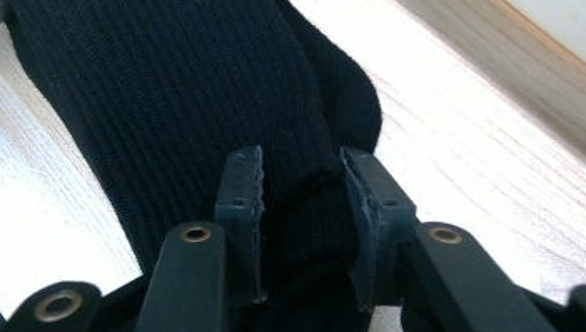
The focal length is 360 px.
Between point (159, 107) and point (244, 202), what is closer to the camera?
point (244, 202)

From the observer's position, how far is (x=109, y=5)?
3.51 inches

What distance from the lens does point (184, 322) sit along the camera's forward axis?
0.05 metres

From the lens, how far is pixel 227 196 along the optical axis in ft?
0.24

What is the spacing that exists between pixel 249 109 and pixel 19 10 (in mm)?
63

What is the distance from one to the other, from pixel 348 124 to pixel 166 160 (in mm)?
52

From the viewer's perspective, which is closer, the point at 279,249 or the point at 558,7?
the point at 279,249

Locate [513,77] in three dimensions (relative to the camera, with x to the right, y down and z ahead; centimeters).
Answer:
(7.3, -3.0, 12.5)

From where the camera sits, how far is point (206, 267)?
5.8cm

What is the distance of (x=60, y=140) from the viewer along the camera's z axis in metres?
0.13

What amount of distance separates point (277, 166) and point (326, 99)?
0.03 metres

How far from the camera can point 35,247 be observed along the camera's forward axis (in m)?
0.12

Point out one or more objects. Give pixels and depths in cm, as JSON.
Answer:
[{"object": "cloth", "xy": [166, 62], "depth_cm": 9.3}]

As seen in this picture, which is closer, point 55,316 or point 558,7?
point 55,316

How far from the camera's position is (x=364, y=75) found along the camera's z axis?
0.12m

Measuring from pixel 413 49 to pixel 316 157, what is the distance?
6.3cm

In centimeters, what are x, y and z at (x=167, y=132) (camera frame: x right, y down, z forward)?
(-3.3, -0.9, 9.4)

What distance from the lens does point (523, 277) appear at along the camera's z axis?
116mm
